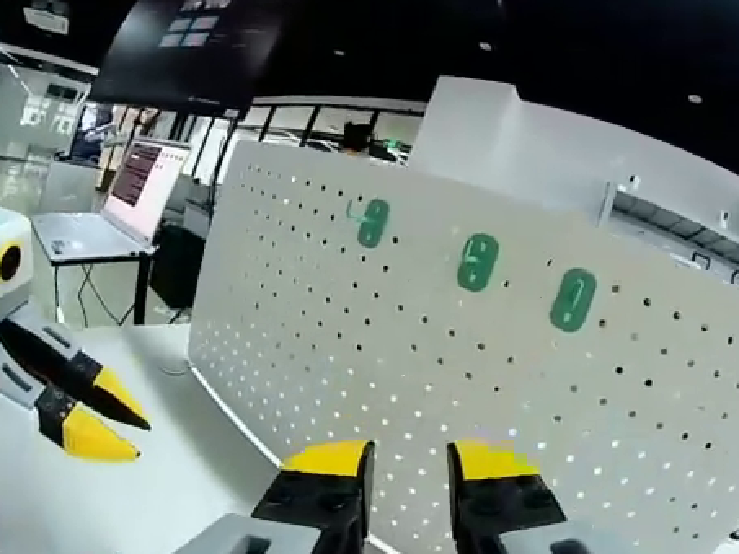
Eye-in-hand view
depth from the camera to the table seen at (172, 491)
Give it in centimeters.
26.9 cm
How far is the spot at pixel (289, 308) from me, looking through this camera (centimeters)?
36.7 cm
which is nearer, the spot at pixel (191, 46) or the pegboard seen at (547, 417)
the pegboard seen at (547, 417)
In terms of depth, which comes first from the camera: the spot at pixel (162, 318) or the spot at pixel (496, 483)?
the spot at pixel (496, 483)
